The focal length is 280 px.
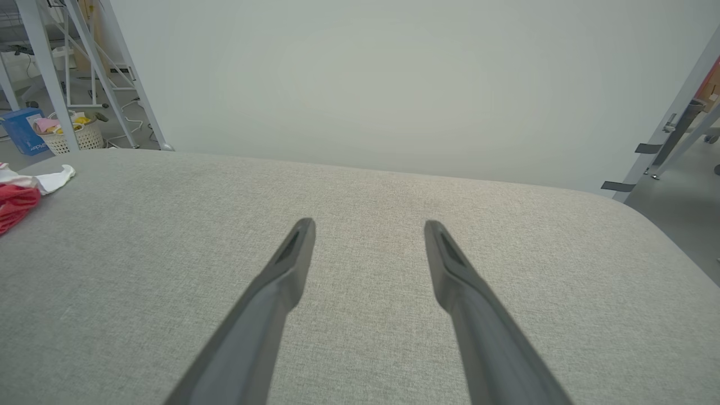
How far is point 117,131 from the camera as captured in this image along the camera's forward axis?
1478 millimetres

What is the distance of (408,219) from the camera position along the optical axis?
1.121ft

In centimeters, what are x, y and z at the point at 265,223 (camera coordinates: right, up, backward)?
(-11.1, -2.6, -32.7)

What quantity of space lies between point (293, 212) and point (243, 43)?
452 millimetres

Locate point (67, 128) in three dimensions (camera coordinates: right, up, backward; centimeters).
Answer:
(-108.4, 27.2, -97.6)

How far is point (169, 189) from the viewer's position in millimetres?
385

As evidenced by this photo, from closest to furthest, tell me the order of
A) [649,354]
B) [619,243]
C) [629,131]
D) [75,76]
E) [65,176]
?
[649,354] < [619,243] < [65,176] < [629,131] < [75,76]

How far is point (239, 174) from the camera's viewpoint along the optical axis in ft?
1.414

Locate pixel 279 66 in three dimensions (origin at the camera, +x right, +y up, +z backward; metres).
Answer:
(-0.172, 0.291, -0.593)

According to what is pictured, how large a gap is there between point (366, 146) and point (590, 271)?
1.578 feet

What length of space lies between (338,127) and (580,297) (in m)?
0.535

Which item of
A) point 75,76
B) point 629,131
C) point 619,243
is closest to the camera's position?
point 619,243

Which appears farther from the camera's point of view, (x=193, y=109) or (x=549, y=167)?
(x=193, y=109)

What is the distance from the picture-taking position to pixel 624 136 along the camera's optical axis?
517mm

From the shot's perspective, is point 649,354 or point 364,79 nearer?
point 649,354

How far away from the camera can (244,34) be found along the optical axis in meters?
0.568

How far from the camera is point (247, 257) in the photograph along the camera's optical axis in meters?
0.284

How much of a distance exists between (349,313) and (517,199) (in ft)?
0.983

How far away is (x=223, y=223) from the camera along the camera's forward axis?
326mm

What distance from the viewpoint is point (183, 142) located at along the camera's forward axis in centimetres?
78.4

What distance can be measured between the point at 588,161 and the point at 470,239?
443 mm

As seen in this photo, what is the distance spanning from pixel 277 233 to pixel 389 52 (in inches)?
16.37

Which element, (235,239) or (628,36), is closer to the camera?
(235,239)
